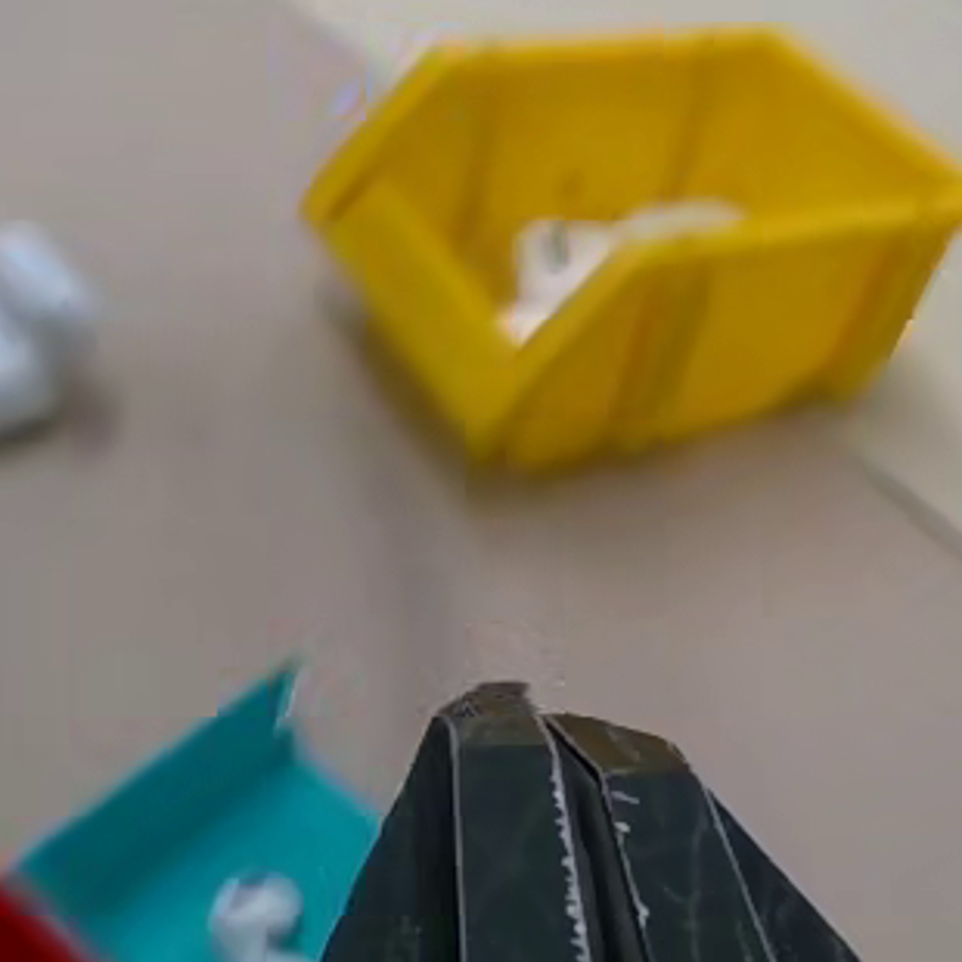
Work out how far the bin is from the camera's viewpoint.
~34.5cm.
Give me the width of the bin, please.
~16.4cm.
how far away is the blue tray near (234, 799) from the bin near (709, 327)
~18.9cm.
